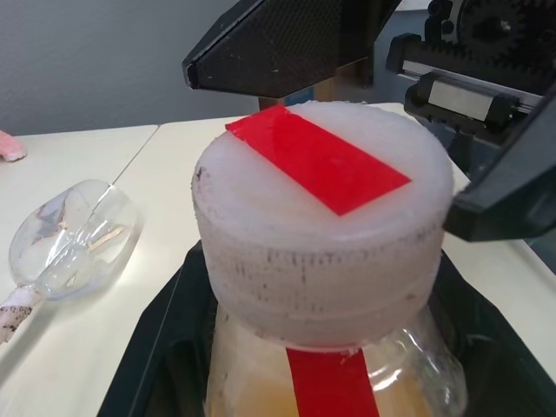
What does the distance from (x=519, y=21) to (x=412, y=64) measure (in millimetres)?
28

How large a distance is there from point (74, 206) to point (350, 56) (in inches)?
12.84

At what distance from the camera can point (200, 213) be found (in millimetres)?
58

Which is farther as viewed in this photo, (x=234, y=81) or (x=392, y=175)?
(x=234, y=81)

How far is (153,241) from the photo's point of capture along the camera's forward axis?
31.8 cm

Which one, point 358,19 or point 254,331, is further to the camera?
point 358,19

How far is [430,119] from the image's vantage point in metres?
0.105

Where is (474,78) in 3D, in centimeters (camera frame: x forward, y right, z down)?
(9.2, 5.4, -3.6)

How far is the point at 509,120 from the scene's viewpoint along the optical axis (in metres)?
0.087

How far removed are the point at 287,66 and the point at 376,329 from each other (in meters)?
0.071

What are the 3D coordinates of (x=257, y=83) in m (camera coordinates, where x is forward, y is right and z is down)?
(0.095, -0.005, -0.035)

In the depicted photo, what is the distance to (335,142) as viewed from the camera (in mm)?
62

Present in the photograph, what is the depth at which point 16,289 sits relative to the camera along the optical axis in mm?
260

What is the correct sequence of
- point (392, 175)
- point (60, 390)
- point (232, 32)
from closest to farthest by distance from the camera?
1. point (392, 175)
2. point (232, 32)
3. point (60, 390)

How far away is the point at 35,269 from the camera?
11.51 inches

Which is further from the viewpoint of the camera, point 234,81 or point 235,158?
point 234,81

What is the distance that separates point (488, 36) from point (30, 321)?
31.9cm

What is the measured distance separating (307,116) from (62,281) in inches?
11.45

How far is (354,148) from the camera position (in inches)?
2.38

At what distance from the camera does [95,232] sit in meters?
0.332

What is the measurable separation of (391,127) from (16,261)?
1.111 ft

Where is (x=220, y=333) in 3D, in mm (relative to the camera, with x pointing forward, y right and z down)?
(67, -11, 24)

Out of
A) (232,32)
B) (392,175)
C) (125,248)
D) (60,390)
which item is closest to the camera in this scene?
(392,175)
